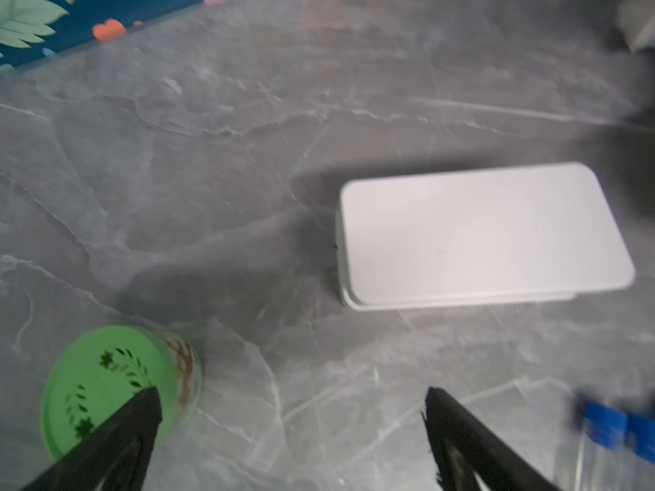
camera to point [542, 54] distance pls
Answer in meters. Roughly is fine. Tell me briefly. The distance from the camera to point [542, 54] is 0.26 m.
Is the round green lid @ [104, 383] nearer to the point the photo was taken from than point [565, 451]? Yes.
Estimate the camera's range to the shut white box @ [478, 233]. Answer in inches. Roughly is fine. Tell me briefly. Relative to the camera, the shut white box @ [478, 233] sits at a depth of 6 in.
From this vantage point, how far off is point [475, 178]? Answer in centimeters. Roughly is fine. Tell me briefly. From the viewpoint of this photo, point [475, 178] is 16 cm away.
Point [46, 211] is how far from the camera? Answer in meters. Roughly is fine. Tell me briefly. Point [46, 211] has a depth from the camera of 0.21 m.
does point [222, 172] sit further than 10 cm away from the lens Yes.
